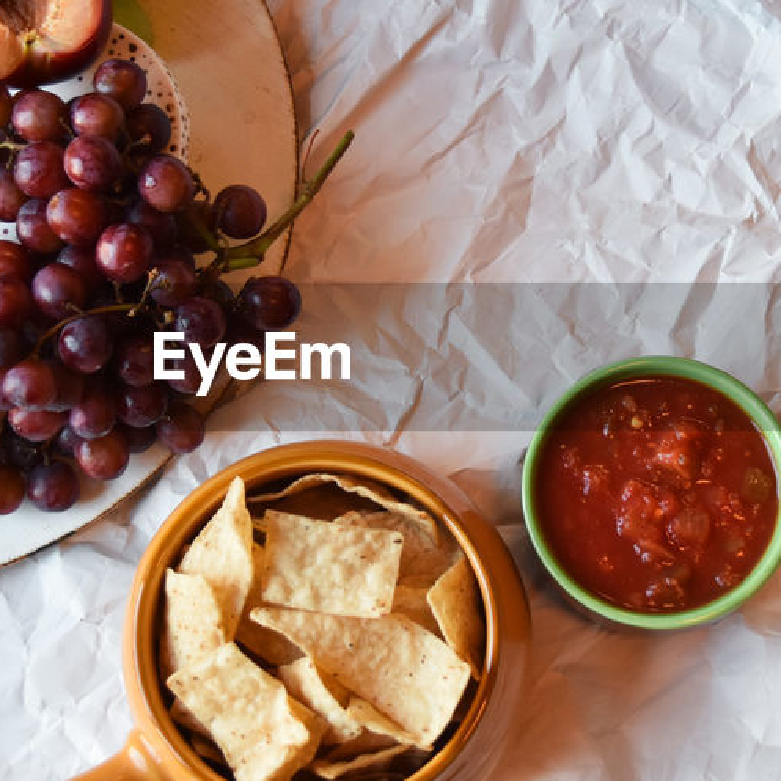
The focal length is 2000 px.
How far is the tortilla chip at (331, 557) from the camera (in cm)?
58.3
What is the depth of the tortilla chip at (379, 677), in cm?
58.2
